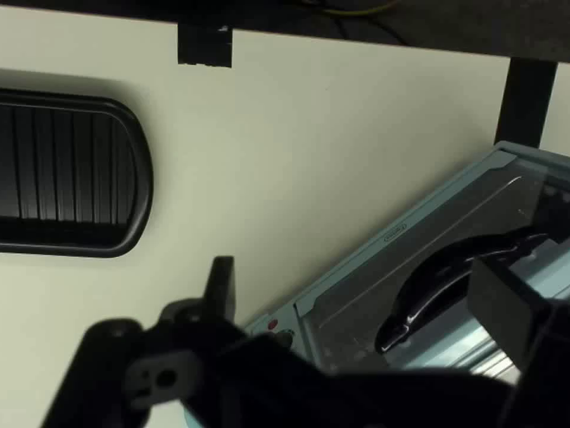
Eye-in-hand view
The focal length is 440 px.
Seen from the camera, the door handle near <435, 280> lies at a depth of 293 mm.
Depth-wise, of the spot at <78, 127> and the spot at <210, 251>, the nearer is the spot at <78, 127>.
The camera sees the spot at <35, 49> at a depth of 385 mm.
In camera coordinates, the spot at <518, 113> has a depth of 454 mm.
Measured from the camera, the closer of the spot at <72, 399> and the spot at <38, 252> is the spot at <72, 399>.
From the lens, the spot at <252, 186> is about 446 mm away.
